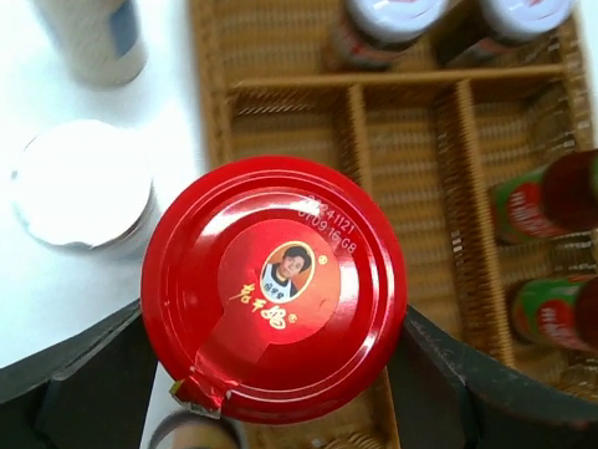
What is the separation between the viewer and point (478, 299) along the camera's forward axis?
1.207 feet

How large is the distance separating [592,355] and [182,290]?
38.0 cm

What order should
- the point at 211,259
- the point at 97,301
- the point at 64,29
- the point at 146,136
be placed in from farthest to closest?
the point at 146,136 > the point at 97,301 > the point at 64,29 > the point at 211,259

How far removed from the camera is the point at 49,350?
0.098 meters

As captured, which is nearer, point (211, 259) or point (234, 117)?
point (211, 259)

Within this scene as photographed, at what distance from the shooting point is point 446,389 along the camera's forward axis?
0.087 meters

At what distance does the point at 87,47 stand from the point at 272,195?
243mm

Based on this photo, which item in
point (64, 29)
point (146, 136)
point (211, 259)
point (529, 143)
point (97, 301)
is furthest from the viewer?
point (529, 143)

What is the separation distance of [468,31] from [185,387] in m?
0.342

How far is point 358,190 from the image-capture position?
0.132m

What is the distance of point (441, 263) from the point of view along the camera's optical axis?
1.304ft

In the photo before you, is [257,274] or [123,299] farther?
[123,299]

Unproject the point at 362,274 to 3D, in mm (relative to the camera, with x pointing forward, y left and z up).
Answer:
(125, -16, -13)

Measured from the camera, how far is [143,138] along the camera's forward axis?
367mm

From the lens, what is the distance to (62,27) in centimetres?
28.5

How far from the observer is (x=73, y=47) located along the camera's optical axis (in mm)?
308

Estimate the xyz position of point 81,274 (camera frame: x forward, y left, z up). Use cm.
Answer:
(34.6, 15.7, -3.6)

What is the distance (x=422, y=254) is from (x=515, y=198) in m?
0.082

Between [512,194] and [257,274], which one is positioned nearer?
[257,274]

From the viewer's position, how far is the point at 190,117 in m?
0.377

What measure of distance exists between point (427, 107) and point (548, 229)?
0.139 meters

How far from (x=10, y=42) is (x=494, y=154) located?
38.9cm

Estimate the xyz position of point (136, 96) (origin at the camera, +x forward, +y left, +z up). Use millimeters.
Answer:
(370, 123, 96)
